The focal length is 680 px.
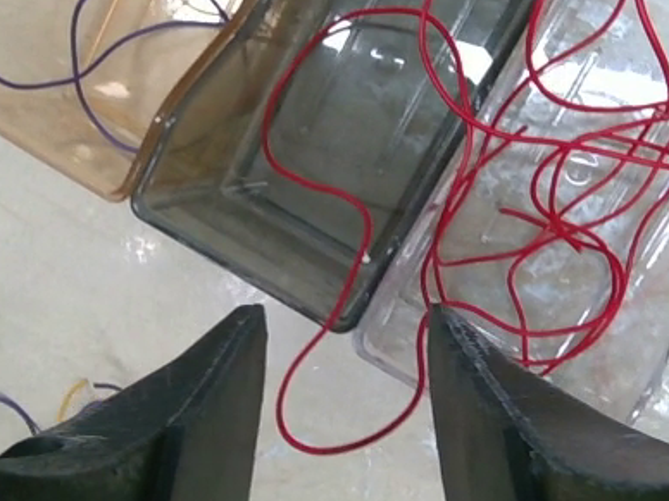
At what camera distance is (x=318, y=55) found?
0.256m

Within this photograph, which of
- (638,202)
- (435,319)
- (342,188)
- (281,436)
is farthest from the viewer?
(281,436)

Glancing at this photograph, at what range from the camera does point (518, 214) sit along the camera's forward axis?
24.7 cm

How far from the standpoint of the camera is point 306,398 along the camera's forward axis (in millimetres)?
277

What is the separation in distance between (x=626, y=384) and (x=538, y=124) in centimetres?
10.1

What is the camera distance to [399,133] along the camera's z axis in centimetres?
25.4

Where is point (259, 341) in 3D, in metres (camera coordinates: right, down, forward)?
(-0.015, 0.018, 0.133)

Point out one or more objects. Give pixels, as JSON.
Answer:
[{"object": "amber tray", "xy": [12, 69]}, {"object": "red cable", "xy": [542, 229]}]

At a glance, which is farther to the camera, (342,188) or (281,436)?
(281,436)

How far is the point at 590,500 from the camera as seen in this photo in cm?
4.7

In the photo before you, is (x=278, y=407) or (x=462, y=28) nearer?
(x=462, y=28)

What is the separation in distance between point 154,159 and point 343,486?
0.155m

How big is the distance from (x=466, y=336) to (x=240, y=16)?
0.143 m

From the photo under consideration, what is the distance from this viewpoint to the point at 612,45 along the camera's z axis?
23.3cm

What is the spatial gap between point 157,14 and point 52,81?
0.179ft

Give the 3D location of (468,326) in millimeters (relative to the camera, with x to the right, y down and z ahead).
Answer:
(25, 14, 127)

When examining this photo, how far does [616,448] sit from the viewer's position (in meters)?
0.070

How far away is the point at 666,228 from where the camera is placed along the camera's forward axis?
238 mm
